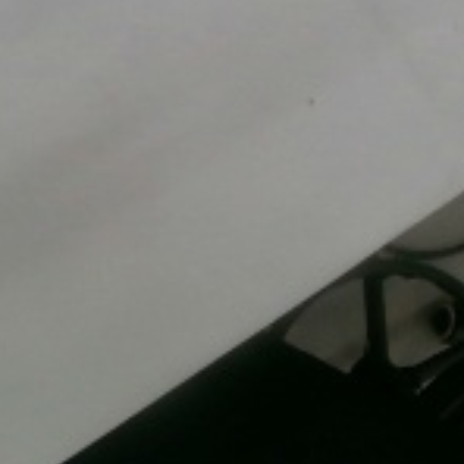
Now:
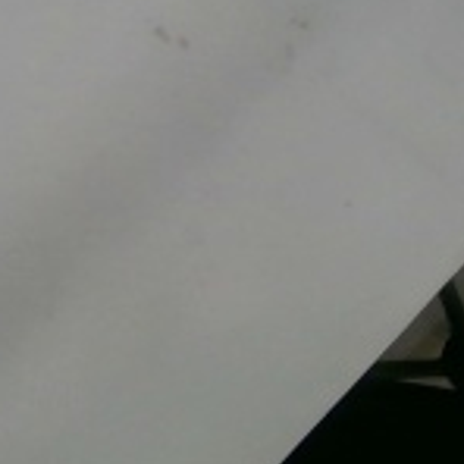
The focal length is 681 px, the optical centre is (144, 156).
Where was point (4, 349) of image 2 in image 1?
out of view
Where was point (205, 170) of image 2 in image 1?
[141, 10]
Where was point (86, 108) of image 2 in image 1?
out of view
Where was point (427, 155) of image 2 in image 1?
[423, 69]
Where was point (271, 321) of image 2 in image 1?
[176, 227]
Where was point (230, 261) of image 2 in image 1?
[143, 137]
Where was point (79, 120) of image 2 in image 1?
out of view
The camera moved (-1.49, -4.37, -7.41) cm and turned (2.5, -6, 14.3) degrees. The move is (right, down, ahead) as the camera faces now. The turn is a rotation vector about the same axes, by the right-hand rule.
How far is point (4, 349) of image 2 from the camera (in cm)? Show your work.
Match in image 1: out of view, so can't triangulate
Depth ≈ 28.4 cm
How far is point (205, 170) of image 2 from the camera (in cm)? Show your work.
Match in image 1: (141, 10)
Lens distortion: small
Corrected for the turn = (141, 10) rotated by (-2.5, 6, -14.3) degrees = (179, 37)
Shift in y = 37 - 170 = -133 px
Pixels from centre = 37 - 156 = -119 px
Depth = (focal length · move down - pixels from centre · move ahead) / shift = (681 · (-4.37) - (-119) · (-7.41)) / (-133) = (-2975.97 - 881.79) / (-133) = -3857.76 / (-133) = 29.0 cm
